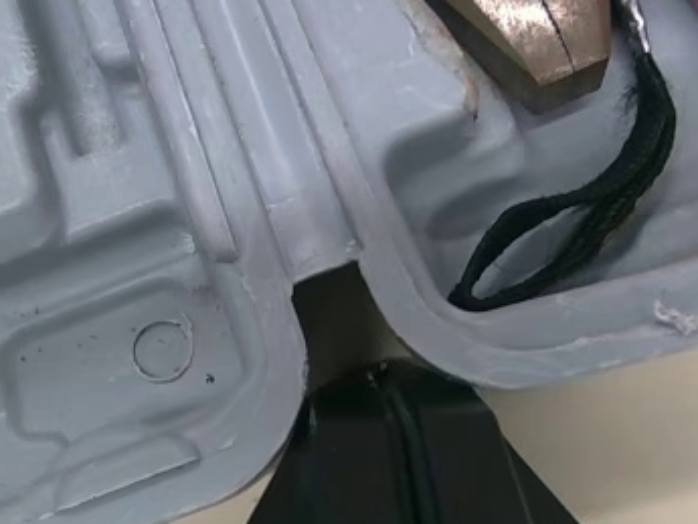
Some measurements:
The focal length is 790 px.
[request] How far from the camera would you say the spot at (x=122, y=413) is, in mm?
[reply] 97
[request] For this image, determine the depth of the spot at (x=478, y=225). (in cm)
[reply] 10
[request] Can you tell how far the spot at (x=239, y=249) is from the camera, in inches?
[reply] 3
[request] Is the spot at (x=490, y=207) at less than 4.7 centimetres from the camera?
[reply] Nope
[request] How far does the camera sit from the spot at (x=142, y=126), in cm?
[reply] 10
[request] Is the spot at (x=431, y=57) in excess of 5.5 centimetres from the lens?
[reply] Yep
